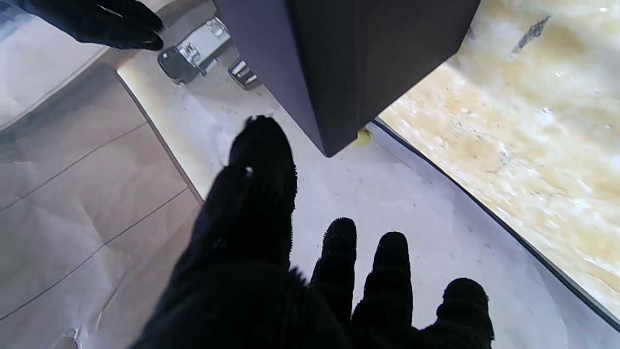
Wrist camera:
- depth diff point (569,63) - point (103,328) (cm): -18.5
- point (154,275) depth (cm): 39.2
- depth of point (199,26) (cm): 65.2
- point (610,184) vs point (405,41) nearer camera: point (405,41)
